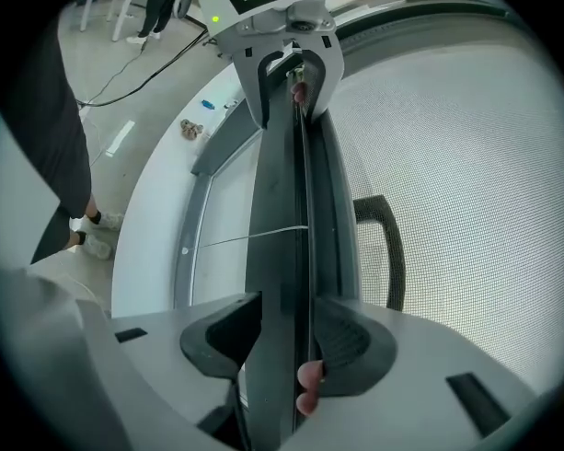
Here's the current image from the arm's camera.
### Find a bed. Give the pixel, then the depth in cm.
This image doesn't seem to have a bed in it.

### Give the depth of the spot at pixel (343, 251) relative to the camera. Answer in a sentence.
The camera depth at the spot at pixel (343, 251) is 10.5 cm.

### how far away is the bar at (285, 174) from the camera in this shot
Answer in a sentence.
Measured from the camera, the bar at (285, 174) is 14.2 cm away.

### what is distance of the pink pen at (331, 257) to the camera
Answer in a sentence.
I can't answer that: there isn't a pink pen in the photo.

